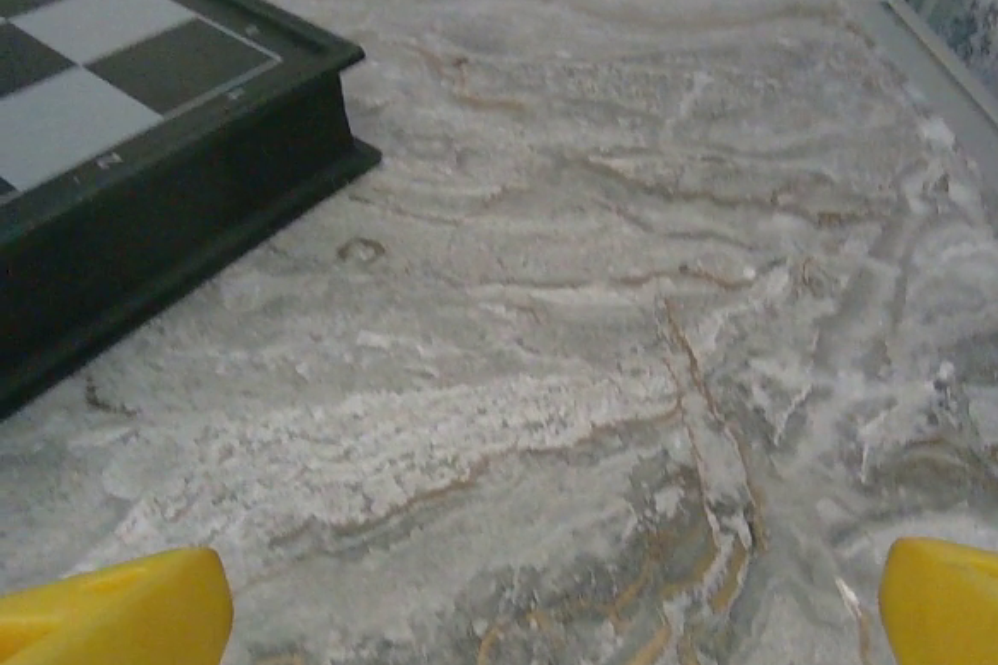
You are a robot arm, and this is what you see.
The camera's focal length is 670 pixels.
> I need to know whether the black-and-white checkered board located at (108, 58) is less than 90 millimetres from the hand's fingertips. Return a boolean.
false
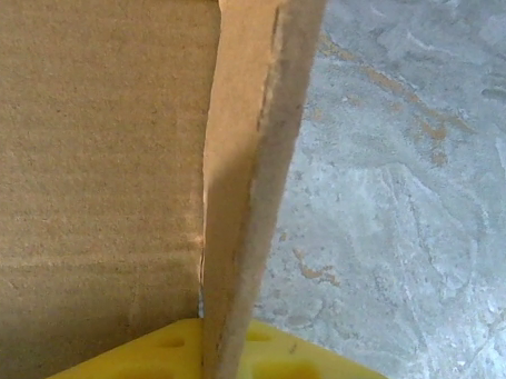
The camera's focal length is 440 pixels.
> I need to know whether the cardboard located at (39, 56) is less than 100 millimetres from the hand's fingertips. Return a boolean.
true
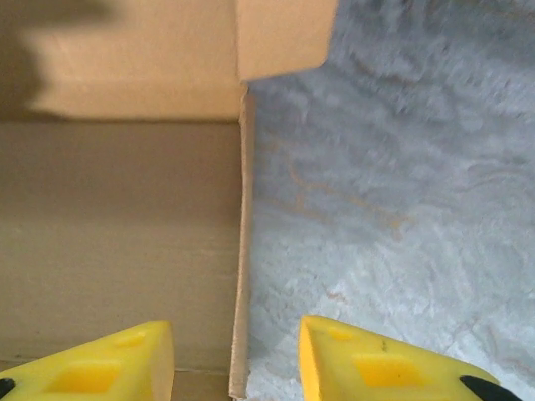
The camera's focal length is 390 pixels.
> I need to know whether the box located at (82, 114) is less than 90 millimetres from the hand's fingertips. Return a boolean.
false
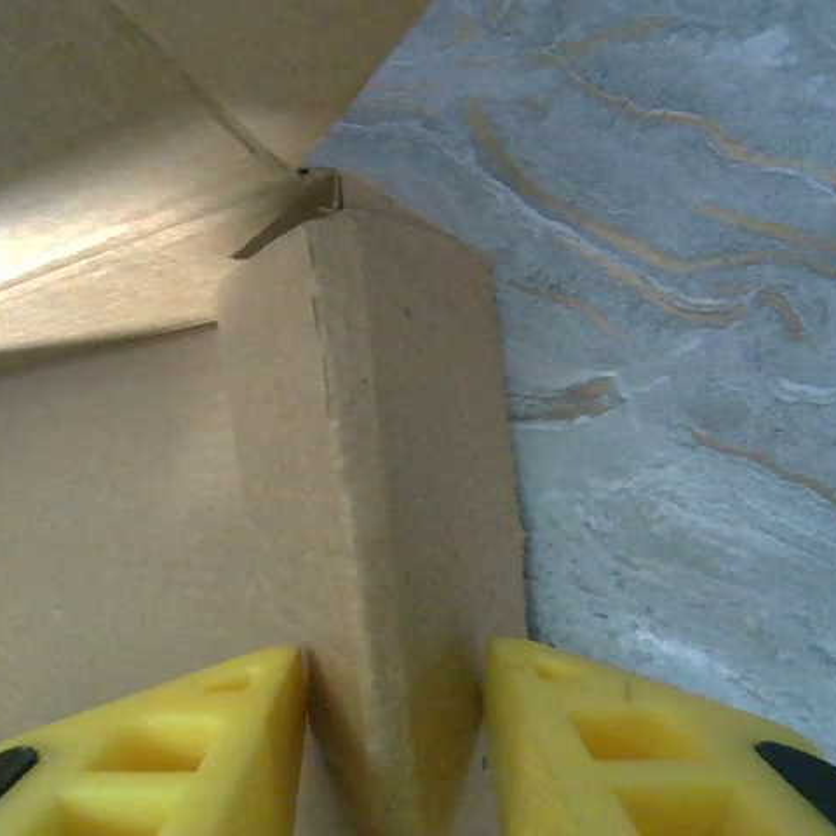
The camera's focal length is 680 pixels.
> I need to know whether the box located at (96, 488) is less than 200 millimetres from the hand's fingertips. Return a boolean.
true
